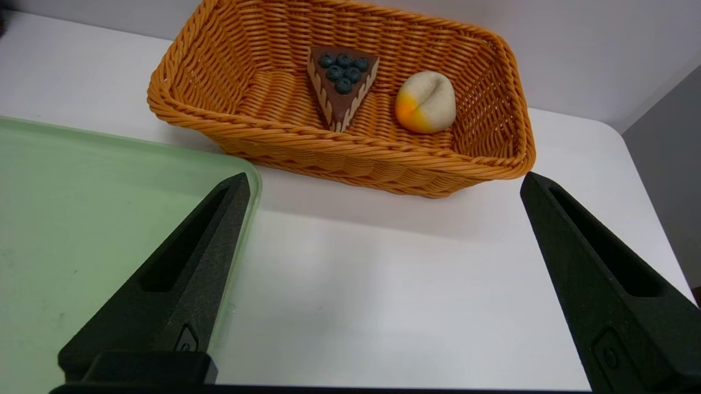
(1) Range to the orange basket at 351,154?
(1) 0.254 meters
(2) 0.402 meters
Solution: 1
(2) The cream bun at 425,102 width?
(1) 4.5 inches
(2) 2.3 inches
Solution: 2
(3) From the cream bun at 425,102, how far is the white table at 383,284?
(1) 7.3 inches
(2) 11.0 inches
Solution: 1
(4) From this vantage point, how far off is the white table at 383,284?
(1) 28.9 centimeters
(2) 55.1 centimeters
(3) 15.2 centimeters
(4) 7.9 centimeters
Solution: 1
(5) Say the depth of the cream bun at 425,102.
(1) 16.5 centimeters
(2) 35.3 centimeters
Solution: 2
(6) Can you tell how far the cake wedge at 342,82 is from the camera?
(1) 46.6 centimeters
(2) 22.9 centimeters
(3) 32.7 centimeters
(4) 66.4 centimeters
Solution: 3
